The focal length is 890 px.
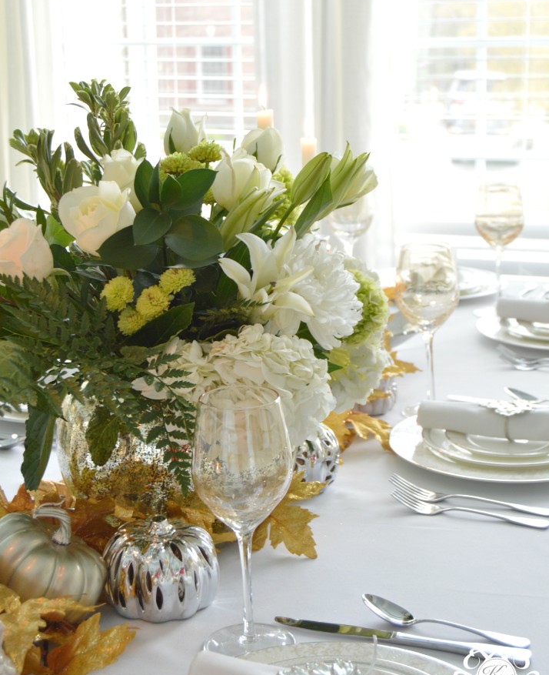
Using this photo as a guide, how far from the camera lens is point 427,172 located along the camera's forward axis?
341 centimetres

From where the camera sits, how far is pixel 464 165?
11.0 feet

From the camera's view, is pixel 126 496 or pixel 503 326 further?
pixel 503 326

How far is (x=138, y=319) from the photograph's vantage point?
2.62ft

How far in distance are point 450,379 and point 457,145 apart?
2.06m

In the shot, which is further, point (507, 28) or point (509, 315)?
point (507, 28)

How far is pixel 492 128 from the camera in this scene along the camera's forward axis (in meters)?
3.26

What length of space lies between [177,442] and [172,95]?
2.99 meters

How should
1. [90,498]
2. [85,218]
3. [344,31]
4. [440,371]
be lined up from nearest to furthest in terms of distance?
1. [85,218]
2. [90,498]
3. [440,371]
4. [344,31]

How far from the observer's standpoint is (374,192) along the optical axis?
10.4 feet

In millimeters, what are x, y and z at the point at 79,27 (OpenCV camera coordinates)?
(-783, -1245, 3564)

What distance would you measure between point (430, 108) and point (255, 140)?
8.24 feet

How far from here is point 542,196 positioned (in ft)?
10.8

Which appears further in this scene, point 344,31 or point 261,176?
point 344,31

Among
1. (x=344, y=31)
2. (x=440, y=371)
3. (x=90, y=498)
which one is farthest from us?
(x=344, y=31)

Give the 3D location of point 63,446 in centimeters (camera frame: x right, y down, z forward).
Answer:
(-22, 11, 90)

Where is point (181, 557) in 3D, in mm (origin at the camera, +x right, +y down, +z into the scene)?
(-85, 201, 808)

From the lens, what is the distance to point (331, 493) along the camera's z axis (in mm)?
1069

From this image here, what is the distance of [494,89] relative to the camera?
126 inches

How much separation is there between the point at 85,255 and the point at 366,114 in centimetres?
241

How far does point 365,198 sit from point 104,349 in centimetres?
119

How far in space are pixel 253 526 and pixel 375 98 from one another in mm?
2592

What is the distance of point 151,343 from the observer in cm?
83
